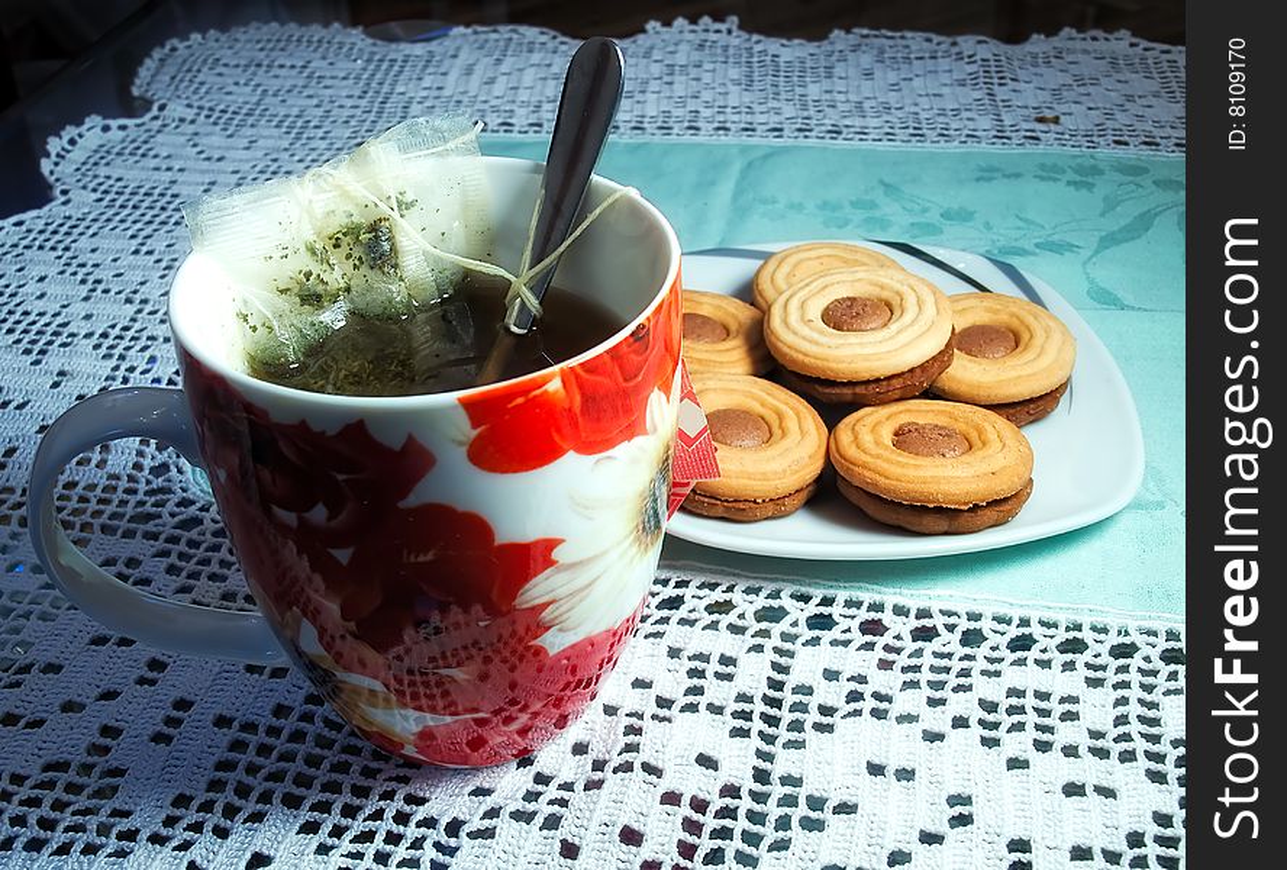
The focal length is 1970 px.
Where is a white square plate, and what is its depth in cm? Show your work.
Location: (1058, 441)
Endpoints: (671, 519), (1136, 432)
Size in pixels = sqrt((1136 - 671)^2 + (519 - 432)^2) = 473 px
Real size: about 12.2 cm
Depth = focal length * real size / size in pixels = 1970 * 12.2 / 473 = 50.8 cm
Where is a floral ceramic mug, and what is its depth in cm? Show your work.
Location: (418, 506)
Endpoints: (64, 587), (667, 448)
Size in pixels = sqrt((667 - 64)^2 + (587 - 448)^2) = 619 px
Real size: about 12.6 cm
Depth = focal length * real size / size in pixels = 1970 * 12.6 / 619 = 40.1 cm
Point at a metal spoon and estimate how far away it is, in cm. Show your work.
Location: (565, 173)
Endpoints: (496, 379), (609, 39)
Size in pixels = sqrt((609 - 496)^2 + (379 - 39)^2) = 358 px
Real size: about 8.0 cm
Depth = focal length * real size / size in pixels = 1970 * 8.0 / 358 = 44.0 cm
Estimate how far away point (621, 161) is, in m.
0.69
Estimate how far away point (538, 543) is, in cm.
39.5
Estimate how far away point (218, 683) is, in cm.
46.2
